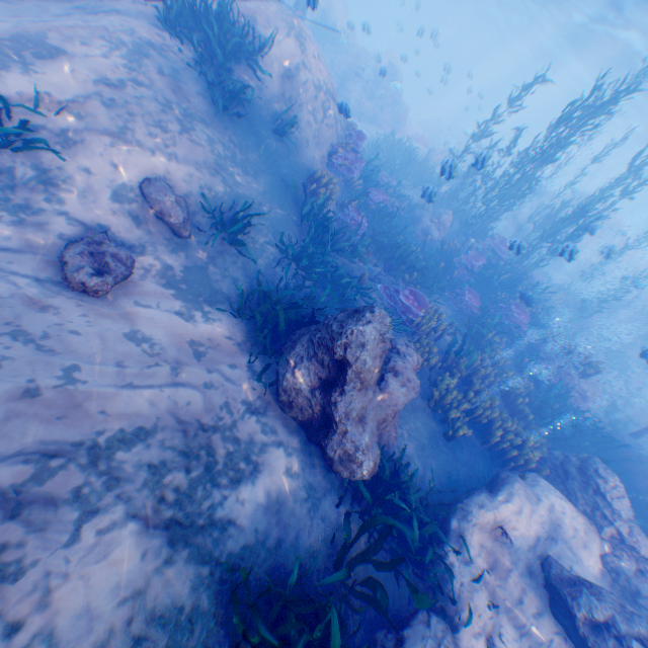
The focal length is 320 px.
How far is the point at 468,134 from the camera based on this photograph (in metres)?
22.0

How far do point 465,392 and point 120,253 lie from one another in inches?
319

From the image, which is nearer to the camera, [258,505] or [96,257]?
[258,505]

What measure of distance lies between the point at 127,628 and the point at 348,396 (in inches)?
135

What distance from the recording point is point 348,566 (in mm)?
4289

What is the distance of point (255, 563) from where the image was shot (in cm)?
369

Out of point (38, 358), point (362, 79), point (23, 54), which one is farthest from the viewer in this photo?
point (362, 79)

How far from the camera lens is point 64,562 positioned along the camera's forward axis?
2.54 metres

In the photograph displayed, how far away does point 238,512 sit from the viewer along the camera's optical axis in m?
3.92

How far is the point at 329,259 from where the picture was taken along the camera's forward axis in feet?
29.2

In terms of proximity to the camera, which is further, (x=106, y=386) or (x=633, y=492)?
(x=633, y=492)

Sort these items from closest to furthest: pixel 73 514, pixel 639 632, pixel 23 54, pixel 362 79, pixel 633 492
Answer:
pixel 73 514 < pixel 639 632 < pixel 23 54 < pixel 633 492 < pixel 362 79

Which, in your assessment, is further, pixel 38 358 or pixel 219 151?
pixel 219 151

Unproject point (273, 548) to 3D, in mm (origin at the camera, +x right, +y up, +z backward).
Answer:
(-612, -2739, -3957)

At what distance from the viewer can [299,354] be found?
5559mm

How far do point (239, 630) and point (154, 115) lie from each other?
8579 mm

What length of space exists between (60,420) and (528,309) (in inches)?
574

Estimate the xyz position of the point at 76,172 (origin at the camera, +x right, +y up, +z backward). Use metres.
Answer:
(-4.48, 2.74, -5.86)

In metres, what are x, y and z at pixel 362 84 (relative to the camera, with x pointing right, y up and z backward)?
(2.72, 16.70, -22.59)

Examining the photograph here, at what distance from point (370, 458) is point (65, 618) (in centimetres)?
373

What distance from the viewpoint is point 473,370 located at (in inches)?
362

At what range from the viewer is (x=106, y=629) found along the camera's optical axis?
2.48 m

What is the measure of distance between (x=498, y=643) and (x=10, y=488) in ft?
22.1
